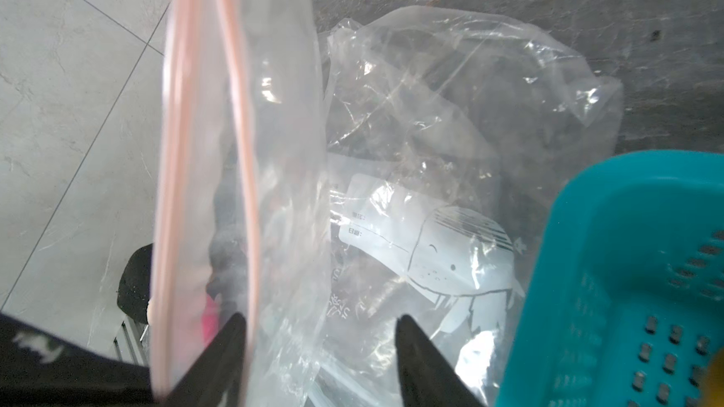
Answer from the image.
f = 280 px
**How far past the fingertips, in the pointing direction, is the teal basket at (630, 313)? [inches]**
2 inches

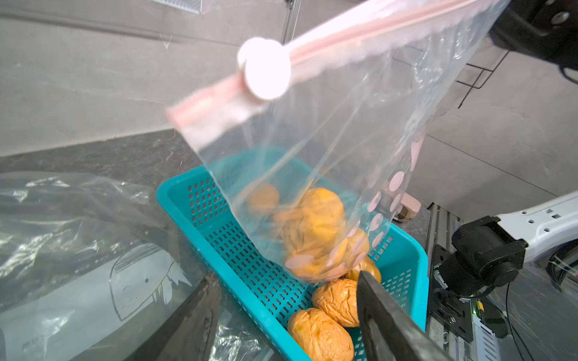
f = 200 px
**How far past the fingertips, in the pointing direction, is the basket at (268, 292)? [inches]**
5 inches

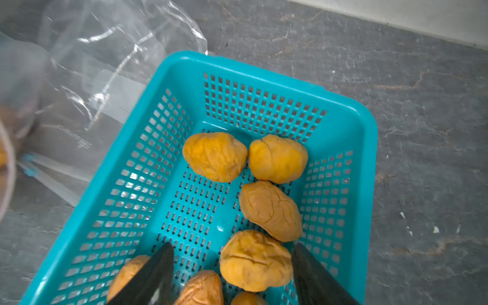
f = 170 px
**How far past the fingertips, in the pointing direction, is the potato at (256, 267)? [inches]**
2 inches

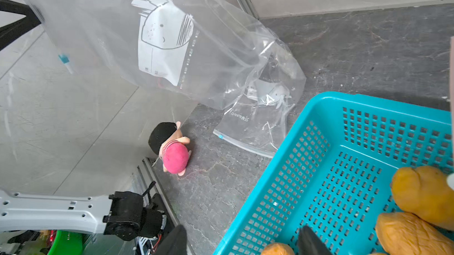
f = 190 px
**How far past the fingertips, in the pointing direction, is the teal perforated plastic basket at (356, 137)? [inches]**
8 inches

